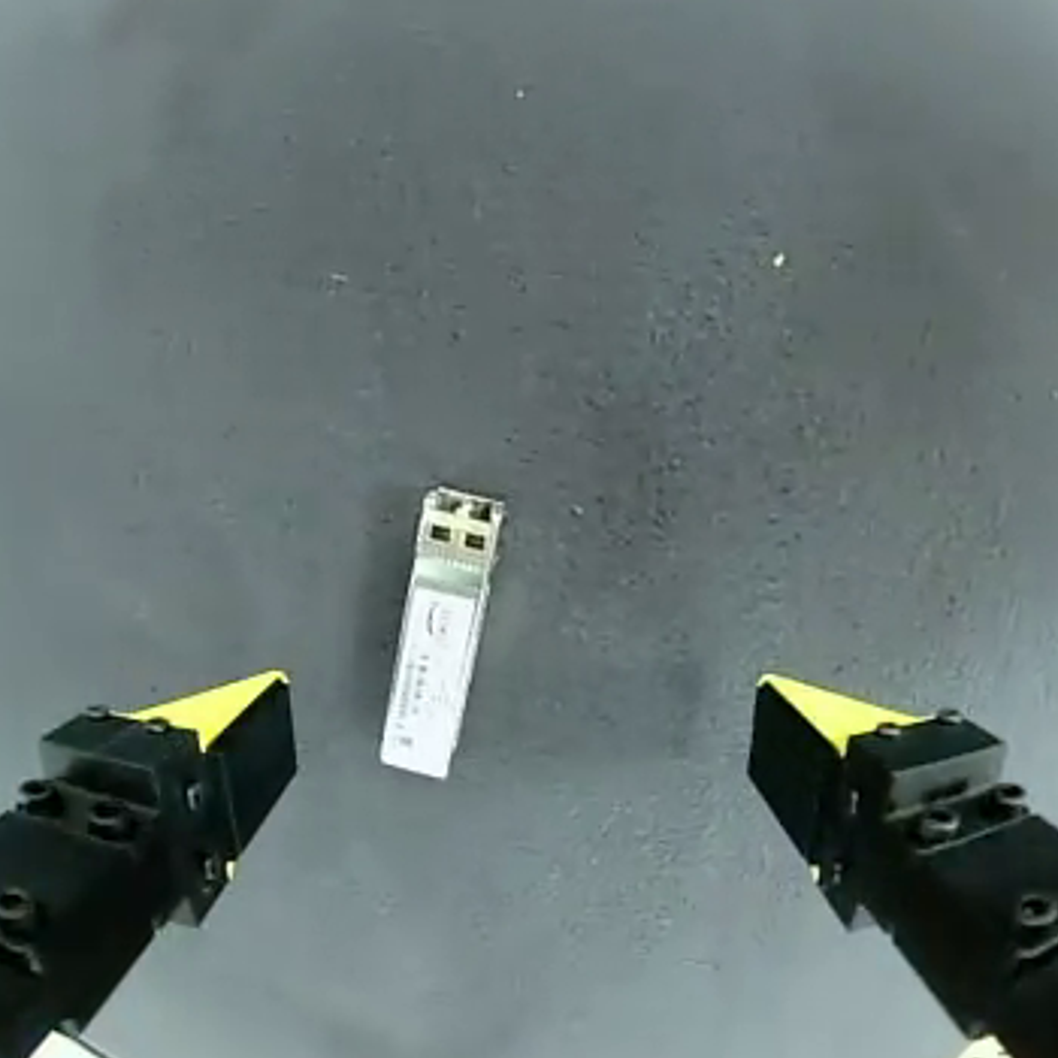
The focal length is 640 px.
[request] How far away does the slim silver metal optical module sit from the point where this was shot? Roughly is fine.
[reply] 4 inches
[request] i wonder if the slim silver metal optical module is wider than 1 inch
Return a boolean.
[reply] false
